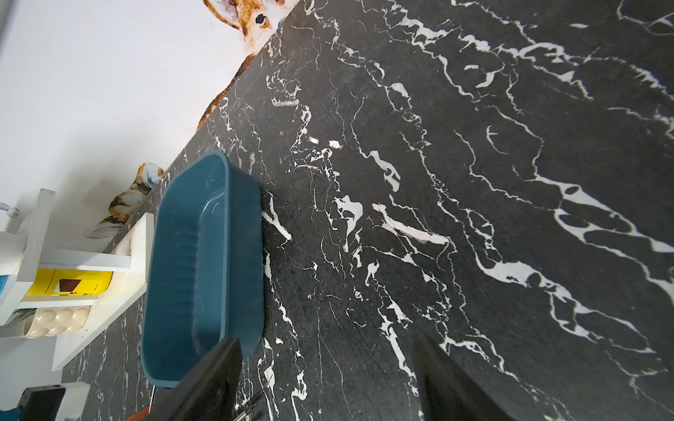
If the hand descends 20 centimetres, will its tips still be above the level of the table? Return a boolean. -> False
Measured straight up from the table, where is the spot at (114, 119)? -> 10.6 centimetres
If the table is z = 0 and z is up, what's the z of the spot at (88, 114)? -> 13.9 centimetres
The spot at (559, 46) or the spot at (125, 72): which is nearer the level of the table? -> The spot at (559, 46)
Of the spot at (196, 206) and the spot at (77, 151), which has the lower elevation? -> The spot at (196, 206)
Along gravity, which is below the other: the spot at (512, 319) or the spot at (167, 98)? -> The spot at (512, 319)
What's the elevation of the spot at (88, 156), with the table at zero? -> 11.1 centimetres
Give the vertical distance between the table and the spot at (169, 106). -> 4.7 centimetres
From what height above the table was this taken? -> 21.4 centimetres
